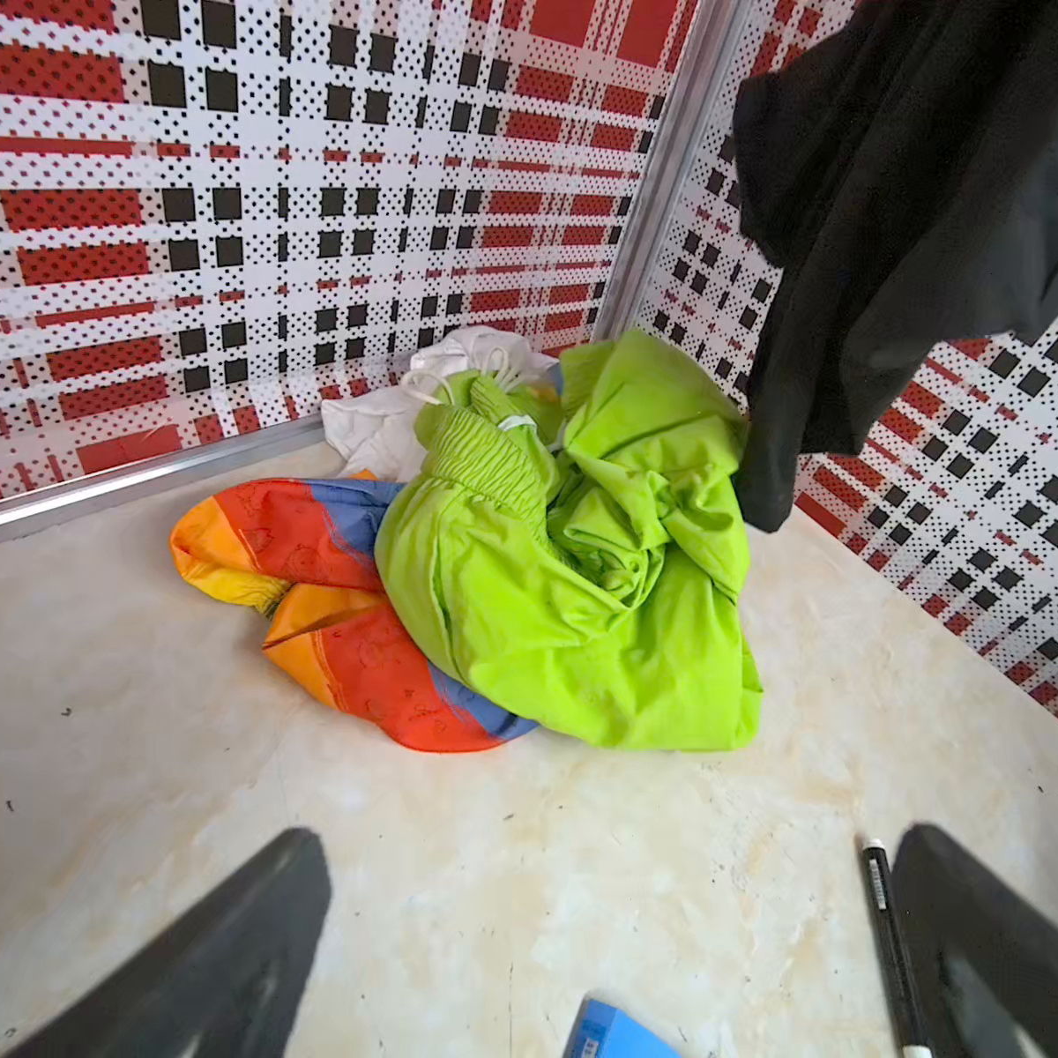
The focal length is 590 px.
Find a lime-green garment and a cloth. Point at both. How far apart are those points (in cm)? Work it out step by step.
Lime-green garment: pixel (564, 567), depth ≈ 34.1 cm
Cloth: pixel (271, 545), depth ≈ 37.1 cm
Gap across the image ≈ 18.7 cm
Depth gap = 37.1 - 34.1 = 3.0 cm
Total distance = √(gap across the image² + depth gap²) = √(18.7² + 3.0²) = 18.9 cm
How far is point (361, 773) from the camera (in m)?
0.355
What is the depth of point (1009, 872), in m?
0.467
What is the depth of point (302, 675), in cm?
35.6
